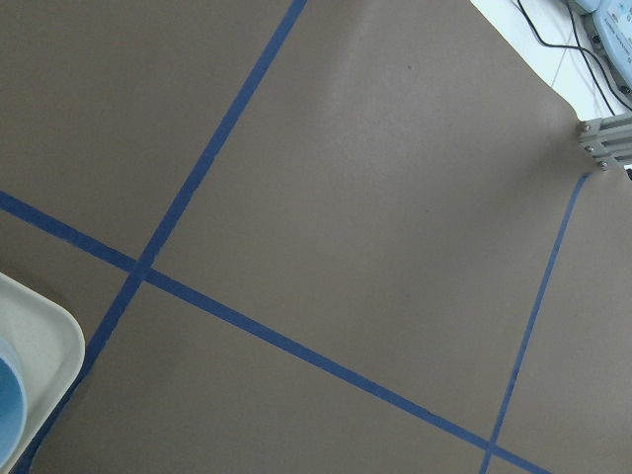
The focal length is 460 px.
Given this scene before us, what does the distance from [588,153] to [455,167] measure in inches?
8.77

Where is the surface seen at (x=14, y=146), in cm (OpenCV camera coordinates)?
(-19.0, -5.9, 28.8)

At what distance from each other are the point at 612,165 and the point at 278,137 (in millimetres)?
446

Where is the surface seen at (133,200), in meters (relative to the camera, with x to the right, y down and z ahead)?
(-0.128, -0.027, 0.321)

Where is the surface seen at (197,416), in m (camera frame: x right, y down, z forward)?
(-0.088, 0.130, 0.339)

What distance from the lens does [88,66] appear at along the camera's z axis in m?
0.309

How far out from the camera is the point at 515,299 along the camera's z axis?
0.506 metres

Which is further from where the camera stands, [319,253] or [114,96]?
[319,253]

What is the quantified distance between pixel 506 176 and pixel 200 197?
1.103 feet

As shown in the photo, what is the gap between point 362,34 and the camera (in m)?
0.415

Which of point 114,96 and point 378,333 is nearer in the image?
point 114,96

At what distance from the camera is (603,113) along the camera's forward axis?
2.522 feet

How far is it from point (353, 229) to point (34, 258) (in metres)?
0.242

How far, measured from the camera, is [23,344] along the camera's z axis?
283 mm

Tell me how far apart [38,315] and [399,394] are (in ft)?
0.998

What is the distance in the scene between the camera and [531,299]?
1.701 ft

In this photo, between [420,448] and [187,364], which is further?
[420,448]

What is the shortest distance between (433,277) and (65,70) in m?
0.349

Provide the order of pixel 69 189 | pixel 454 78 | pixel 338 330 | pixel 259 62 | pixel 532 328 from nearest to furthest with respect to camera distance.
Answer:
pixel 69 189, pixel 259 62, pixel 338 330, pixel 454 78, pixel 532 328

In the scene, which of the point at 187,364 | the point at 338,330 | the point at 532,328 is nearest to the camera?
the point at 187,364

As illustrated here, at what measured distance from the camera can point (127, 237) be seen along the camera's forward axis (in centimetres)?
31.9

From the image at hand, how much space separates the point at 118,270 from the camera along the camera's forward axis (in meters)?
0.315

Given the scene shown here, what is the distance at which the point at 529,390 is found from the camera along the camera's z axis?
1.688ft
